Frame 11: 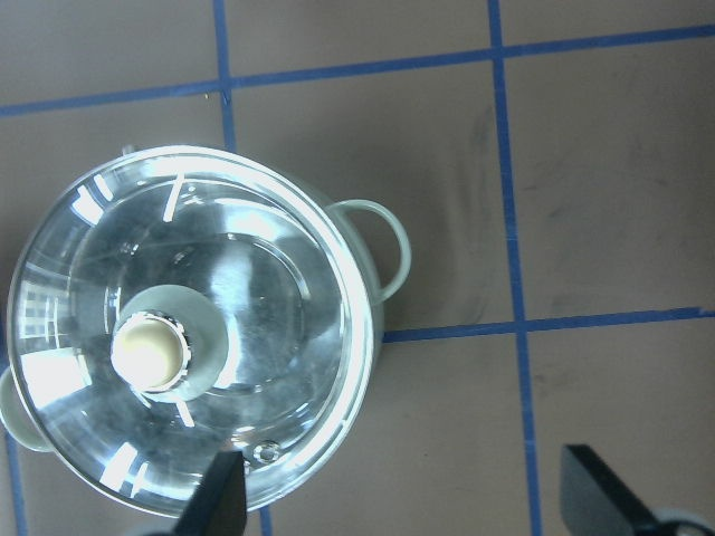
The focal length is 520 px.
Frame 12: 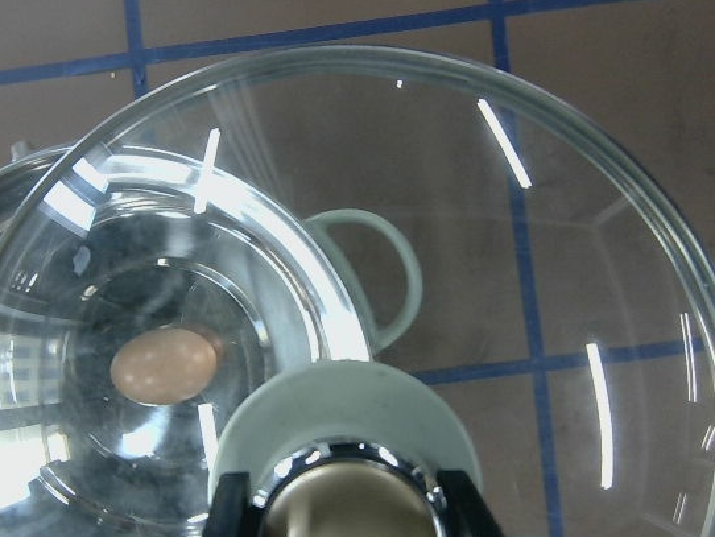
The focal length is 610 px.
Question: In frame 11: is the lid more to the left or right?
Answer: left

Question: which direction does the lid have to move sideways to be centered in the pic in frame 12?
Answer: left

